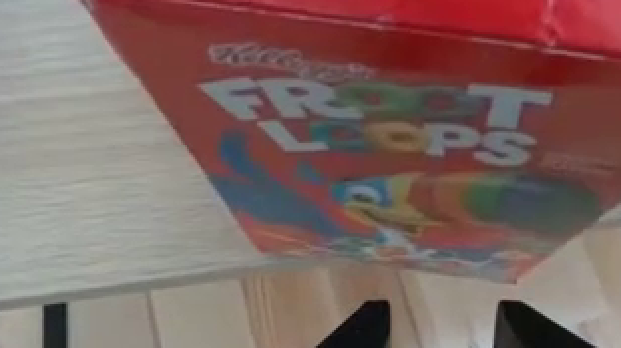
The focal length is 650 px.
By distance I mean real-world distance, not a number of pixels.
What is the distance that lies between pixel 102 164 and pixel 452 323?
0.641 ft

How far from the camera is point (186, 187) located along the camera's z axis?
7.33 inches

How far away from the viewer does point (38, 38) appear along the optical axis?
0.210 metres

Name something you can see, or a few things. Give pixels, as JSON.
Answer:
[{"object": "red box", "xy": [428, 96]}]

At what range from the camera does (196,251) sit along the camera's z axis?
179 mm

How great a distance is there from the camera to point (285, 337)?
1.048 ft

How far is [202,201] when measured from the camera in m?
0.184

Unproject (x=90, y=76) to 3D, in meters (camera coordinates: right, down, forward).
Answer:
(-0.065, -0.029, 0.203)

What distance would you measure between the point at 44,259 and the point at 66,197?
0.018m

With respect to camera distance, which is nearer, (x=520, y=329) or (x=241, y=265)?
(x=520, y=329)

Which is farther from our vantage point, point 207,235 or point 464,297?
point 464,297

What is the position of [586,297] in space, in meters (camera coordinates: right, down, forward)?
(0.141, 0.063, 0.314)

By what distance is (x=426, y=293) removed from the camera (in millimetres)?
322

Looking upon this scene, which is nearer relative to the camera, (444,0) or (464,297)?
(444,0)

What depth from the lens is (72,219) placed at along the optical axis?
18.6 cm

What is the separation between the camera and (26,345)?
327mm

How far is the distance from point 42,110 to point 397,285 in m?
0.190

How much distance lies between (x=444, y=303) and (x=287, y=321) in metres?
0.080
